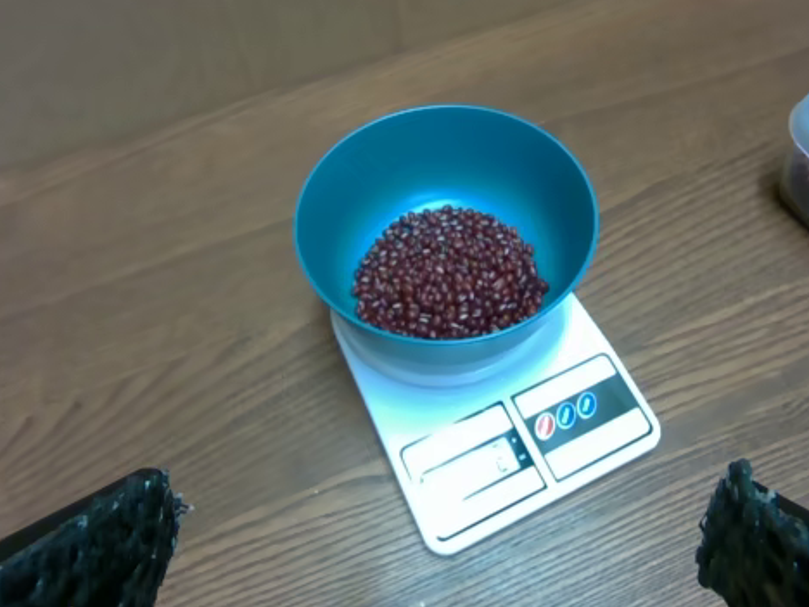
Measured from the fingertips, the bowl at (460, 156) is 0.31 meters away.
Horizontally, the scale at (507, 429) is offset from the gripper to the right.
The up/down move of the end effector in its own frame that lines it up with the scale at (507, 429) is 0.14 meters down.
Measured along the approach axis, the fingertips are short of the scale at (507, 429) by 0.19 meters.
